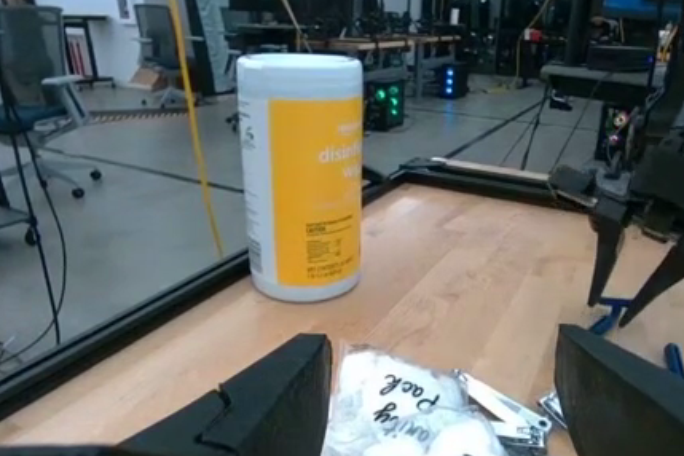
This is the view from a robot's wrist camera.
Query: Need the left-right offset of the white packets at (405,455) wrt the fingertips.
Result: 0.5 cm left
Query: For the tool to point directly at the white packets at (405,455), does it move up or down in the camera picture?
Result: down
